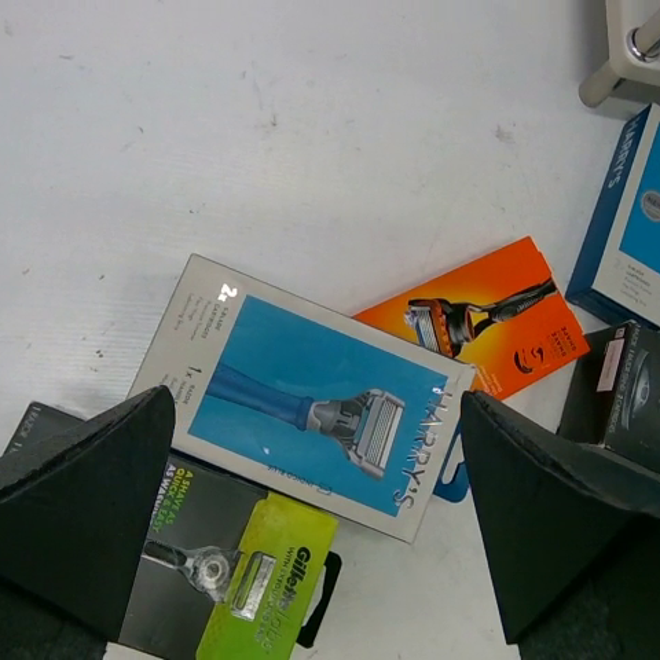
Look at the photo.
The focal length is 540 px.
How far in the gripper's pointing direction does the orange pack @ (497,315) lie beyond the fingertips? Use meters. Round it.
0.18 meters

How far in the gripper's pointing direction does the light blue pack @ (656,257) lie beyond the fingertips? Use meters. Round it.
0.24 meters

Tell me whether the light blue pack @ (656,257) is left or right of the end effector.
right

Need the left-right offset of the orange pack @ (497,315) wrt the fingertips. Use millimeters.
118 millimeters right

